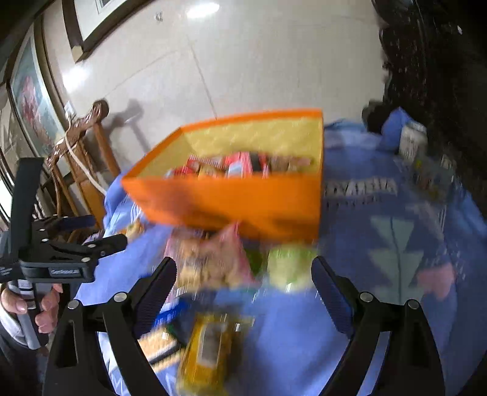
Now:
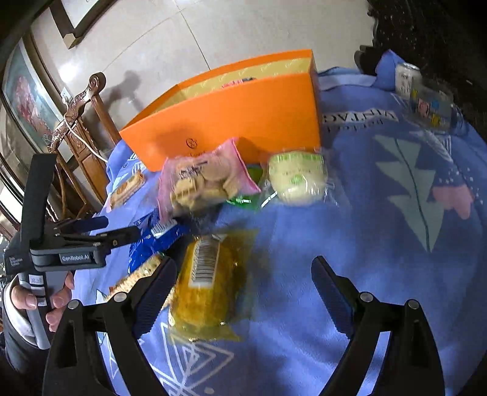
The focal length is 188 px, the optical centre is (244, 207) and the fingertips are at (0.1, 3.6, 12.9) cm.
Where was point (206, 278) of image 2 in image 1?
[211, 359]
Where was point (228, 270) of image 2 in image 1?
[228, 349]
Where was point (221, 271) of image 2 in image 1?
[223, 352]
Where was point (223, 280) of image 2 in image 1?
[224, 360]
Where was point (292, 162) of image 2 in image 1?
[290, 261]
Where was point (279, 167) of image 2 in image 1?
[278, 263]
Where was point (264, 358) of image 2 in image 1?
out of view
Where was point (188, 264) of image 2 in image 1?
[194, 340]
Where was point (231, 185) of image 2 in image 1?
[232, 279]
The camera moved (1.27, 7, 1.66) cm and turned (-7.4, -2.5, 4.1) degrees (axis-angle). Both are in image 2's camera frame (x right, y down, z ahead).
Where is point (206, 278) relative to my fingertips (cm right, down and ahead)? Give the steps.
In image 1: (211, 359)
Lens distortion: too large to triangulate
Depth by eye ≈ 12.7 cm
Right of the camera ≈ -2.8 cm
Down from the camera ≈ 5.1 cm
From the fingertips = (right, down, depth) − fingertips = (-2.8, 5.1, 12.7) − (0.1, 3.6, 12.9) = (-2.9, 1.5, -0.2) cm
Between the fingers? maybe
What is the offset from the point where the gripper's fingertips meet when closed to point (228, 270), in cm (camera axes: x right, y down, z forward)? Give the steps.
In image 1: (228, 349)
Lens distortion: too large to triangulate
Depth by eye ≈ 14.5 cm
Right of the camera ≈ -1.3 cm
Down from the camera ≈ 5.1 cm
From the fingertips = (right, down, depth) − fingertips = (-1.3, 5.1, 14.5) − (0.1, 3.6, 12.9) = (-1.4, 1.5, 1.6) cm
Between the fingers? maybe
